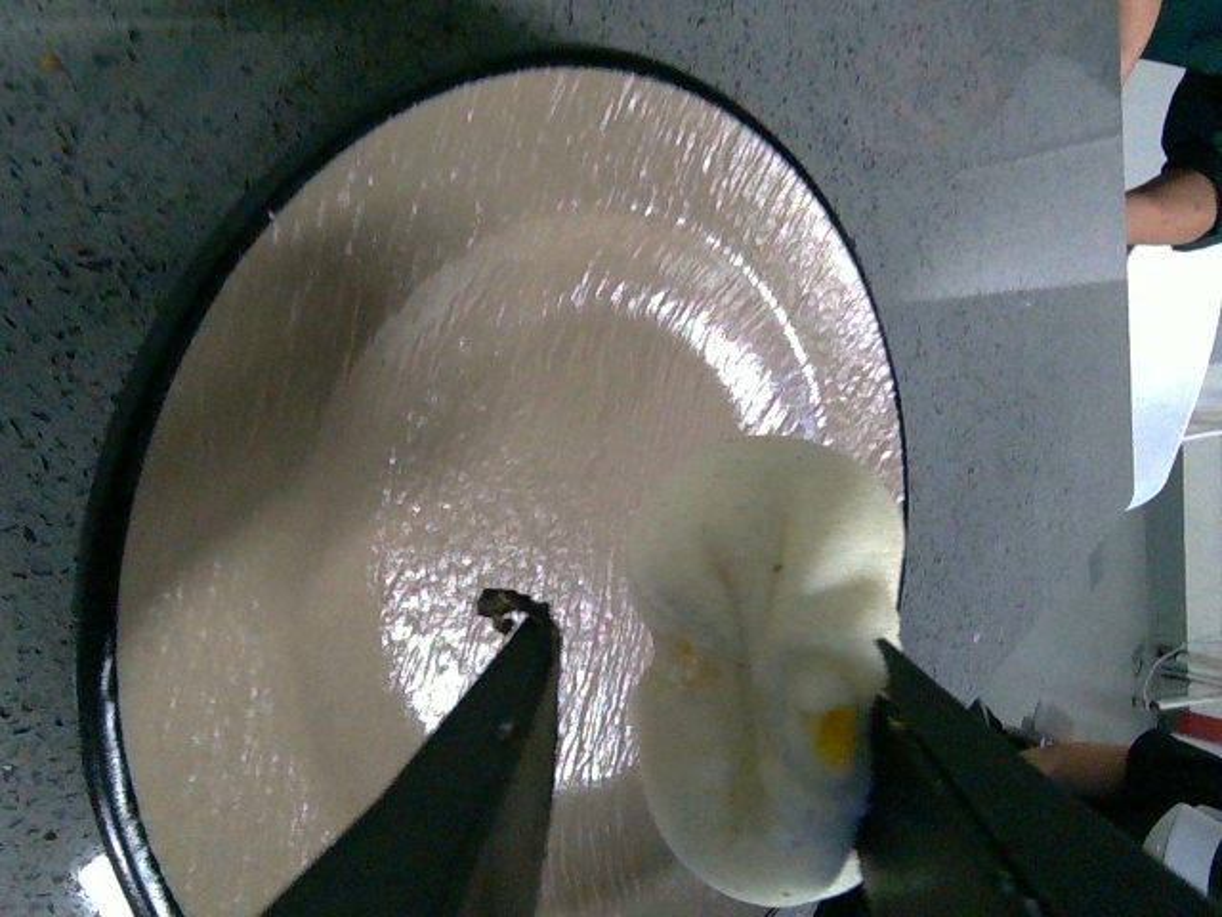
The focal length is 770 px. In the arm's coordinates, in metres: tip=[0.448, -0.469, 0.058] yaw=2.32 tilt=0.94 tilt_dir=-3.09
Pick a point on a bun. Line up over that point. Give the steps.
Bun: at (762, 671)
Where the gripper would land: (676, 630)
Error right in the image ≈ -0.003 m
Error up in the image ≈ -0.004 m
Image right, in the arm's axes = (cos(yaw), sin(yaw)) = (cos(2.32), sin(2.32)) = (-0.681, 0.732)
Image up, in the arm's axes = (-sin(yaw), cos(yaw)) = (-0.732, -0.681)
Move = error right × image right + error up × image up = -0.003 × (-0.681, 0.732) + (-0.004) × (-0.732, -0.681) = (0.005, 0.001) m
New position = tip + move = (0.448, -0.469) + (0.005, 0.001) = (0.453, -0.468) m
Length of the move = √(0.005² + 0.001²) = 0.005 m
Already lined up (within 0.02 m)? 0.005 < 0.02, so yes
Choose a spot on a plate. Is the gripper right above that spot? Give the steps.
Plate: at (382, 478)
Where the gripper would land: (676, 630)
Error right in the image ≈ -0.011 m
Error up in the image ≈ 0.025 m
Image right, in the arm's axes = (cos(yaw), sin(yaw)) = (cos(2.32), sin(2.32)) = (-0.681, 0.732)
Image up, in the arm's axes = (-sin(yaw), cos(yaw)) = (-0.732, -0.681)
Move = error right × image right + error up × image up = -0.011 × (-0.681, 0.732) + 0.025 × (-0.732, -0.681) = (-0.011, -0.025) m
New position = tip + move = (0.448, -0.469) + (-0.011, -0.025) = (0.437, -0.494) m
Length of the move = √((-0.011)² + (-0.025)²) = 0.027 m
Lined up (within 0.02 m)? 0.027 ≥ 0.02, so no
